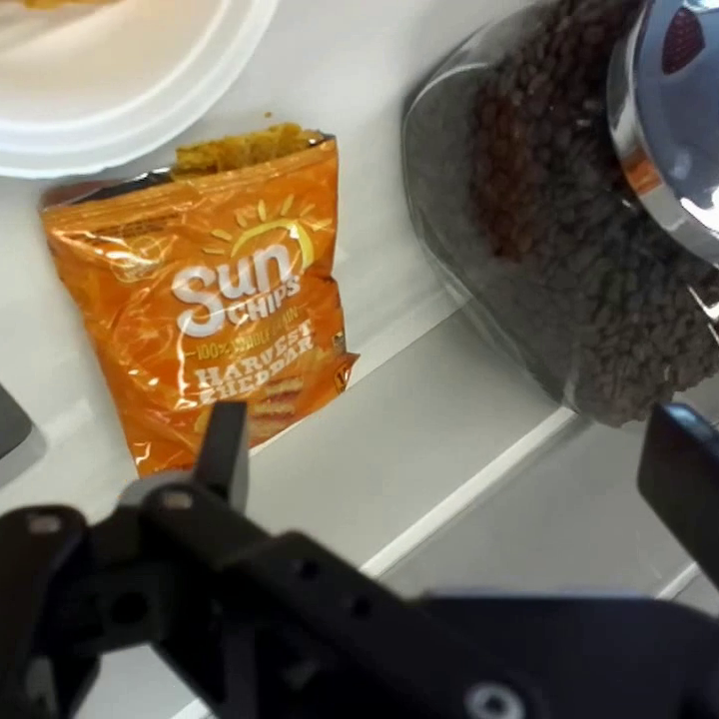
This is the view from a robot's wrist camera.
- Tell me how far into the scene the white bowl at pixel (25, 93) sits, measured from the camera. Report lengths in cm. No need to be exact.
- around 23 cm
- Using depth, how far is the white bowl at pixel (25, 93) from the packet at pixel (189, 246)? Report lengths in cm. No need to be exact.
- around 9 cm
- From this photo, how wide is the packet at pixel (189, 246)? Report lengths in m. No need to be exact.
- around 0.11 m
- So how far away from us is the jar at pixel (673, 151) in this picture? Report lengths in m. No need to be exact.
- around 0.26 m
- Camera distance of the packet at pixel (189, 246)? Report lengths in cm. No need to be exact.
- around 29 cm
